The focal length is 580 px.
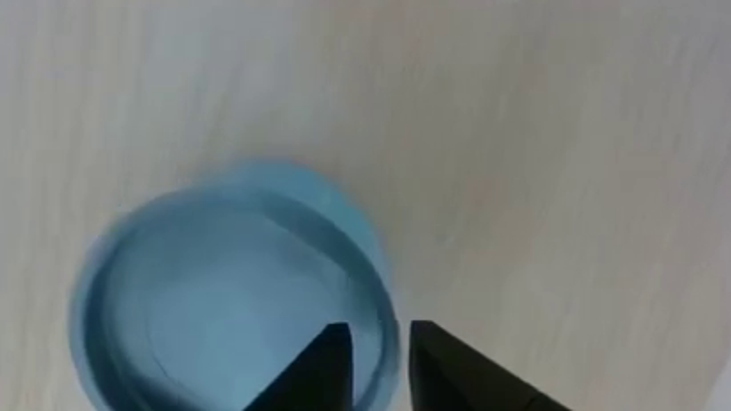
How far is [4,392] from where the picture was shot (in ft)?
0.48

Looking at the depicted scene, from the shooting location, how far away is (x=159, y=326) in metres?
0.13

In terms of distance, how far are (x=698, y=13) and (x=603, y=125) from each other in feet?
0.09

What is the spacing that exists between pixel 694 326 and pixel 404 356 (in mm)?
69

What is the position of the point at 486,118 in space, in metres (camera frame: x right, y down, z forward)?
(0.026, -0.019, 0.130)

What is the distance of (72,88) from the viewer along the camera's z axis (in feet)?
0.42

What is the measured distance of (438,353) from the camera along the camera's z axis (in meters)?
0.09

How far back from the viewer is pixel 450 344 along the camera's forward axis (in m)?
0.09

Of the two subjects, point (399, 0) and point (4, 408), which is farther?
point (4, 408)

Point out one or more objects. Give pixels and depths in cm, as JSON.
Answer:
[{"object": "can", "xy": [235, 310], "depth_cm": 12.7}, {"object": "shelf", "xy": [587, 118], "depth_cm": 13.0}]

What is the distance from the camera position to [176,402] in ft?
0.42

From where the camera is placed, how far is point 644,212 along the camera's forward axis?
0.441 feet

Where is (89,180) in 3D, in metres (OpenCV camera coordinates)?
(-0.066, -0.006, 0.134)

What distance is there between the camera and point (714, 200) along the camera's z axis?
0.13 metres

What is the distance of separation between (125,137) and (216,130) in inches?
0.86

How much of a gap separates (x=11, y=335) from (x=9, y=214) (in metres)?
0.03
